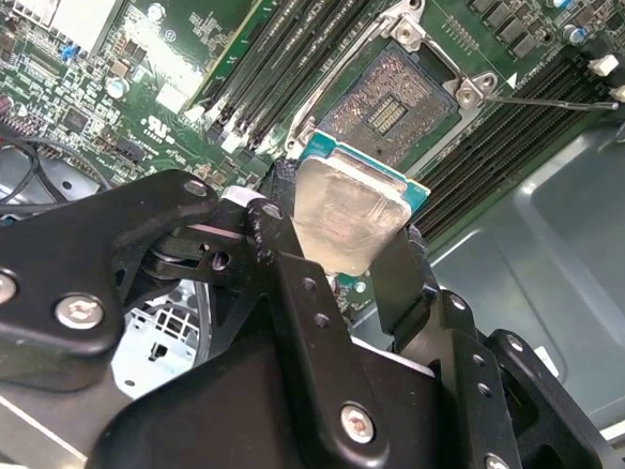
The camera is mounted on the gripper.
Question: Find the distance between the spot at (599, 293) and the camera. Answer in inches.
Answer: I'd estimate 7.1 in.

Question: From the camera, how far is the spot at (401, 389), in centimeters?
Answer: It's 8.3 cm away.

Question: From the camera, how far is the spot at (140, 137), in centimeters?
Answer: The camera is 24.2 cm from the spot at (140, 137).

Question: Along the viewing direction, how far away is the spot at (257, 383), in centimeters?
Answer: I'd estimate 6.8 cm.

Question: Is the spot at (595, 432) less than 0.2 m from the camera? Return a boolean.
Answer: true

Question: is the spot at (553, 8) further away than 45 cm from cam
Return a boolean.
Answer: false

